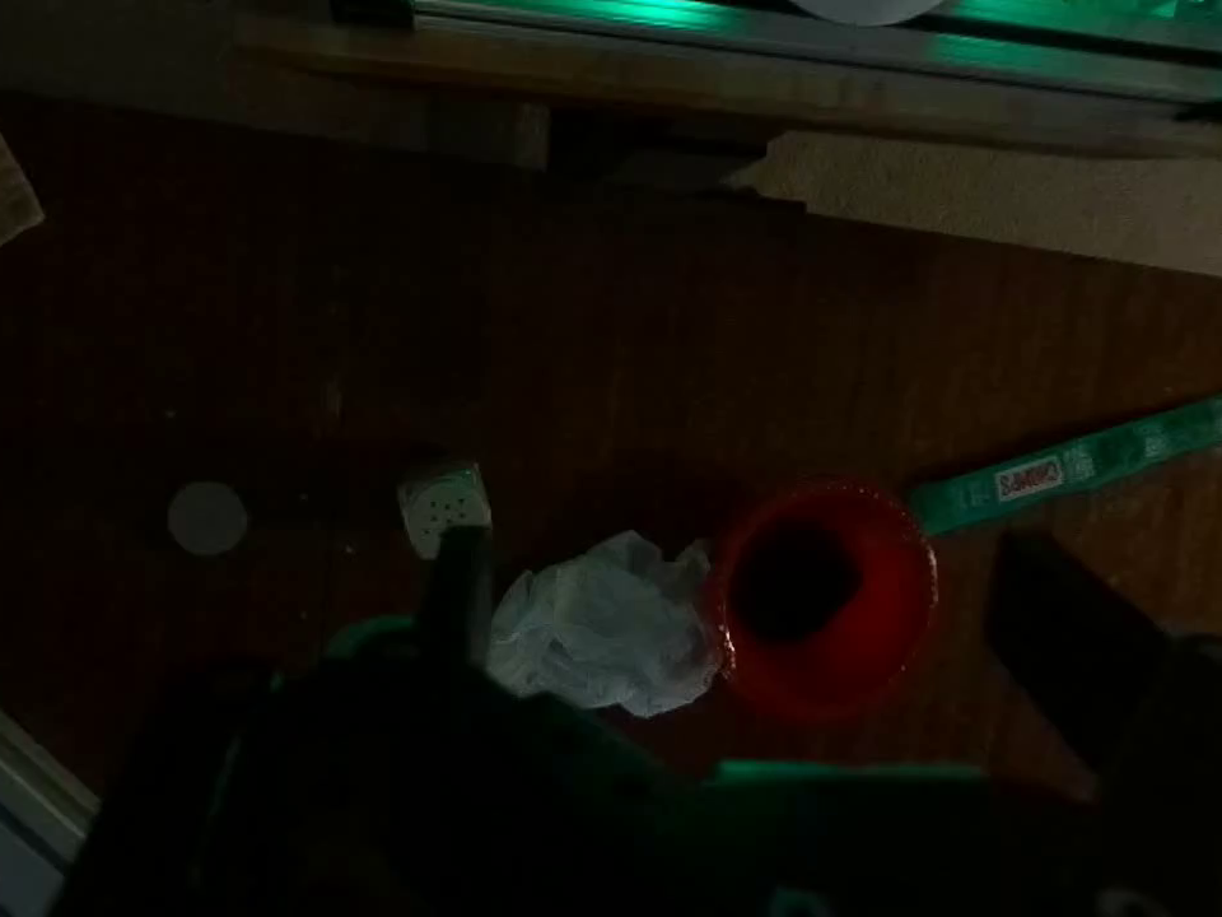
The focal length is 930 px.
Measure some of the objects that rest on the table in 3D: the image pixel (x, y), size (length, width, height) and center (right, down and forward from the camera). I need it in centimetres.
1. red cup: [835, 670], [14.4, 13.3, 4.4], [12.7, 8.6, 58.9] cm

